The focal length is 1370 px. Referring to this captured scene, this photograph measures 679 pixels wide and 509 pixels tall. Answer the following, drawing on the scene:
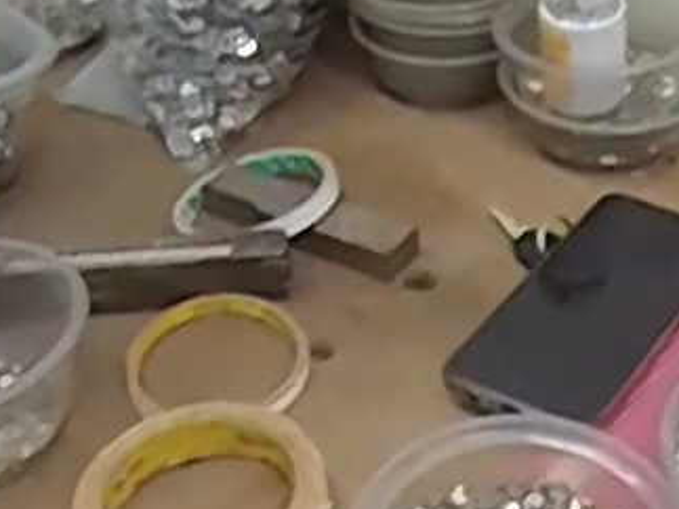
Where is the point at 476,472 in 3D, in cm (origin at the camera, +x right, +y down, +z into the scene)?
(5.1, 8.1, 51.1)

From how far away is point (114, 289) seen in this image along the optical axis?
26.12 inches

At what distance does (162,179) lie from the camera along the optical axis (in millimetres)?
769

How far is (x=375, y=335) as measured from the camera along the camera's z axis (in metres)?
0.662

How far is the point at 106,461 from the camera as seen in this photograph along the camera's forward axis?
22.51 inches

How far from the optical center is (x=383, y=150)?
0.751 metres

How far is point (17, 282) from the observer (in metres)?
0.661

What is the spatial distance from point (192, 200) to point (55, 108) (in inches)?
5.00

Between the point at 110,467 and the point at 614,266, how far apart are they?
32.9 cm

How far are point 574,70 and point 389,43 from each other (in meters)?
0.127

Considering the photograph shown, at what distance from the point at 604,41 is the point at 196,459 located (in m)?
0.292

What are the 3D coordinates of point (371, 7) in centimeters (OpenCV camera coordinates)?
(1.7, -13.7, 75.6)

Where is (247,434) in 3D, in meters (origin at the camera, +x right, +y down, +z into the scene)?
(-0.039, 0.076, 0.587)

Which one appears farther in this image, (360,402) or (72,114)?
(72,114)

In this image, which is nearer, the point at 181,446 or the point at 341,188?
the point at 181,446

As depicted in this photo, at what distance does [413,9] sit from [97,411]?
29.3 centimetres

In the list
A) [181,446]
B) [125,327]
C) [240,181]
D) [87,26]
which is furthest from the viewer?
[87,26]

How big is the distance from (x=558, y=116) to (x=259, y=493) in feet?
0.883

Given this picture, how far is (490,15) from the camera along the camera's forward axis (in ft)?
2.483

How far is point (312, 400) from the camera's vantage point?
0.620m

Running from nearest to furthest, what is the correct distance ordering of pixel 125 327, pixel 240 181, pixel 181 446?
1. pixel 181 446
2. pixel 125 327
3. pixel 240 181

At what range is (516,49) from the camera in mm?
733

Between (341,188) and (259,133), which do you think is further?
(259,133)
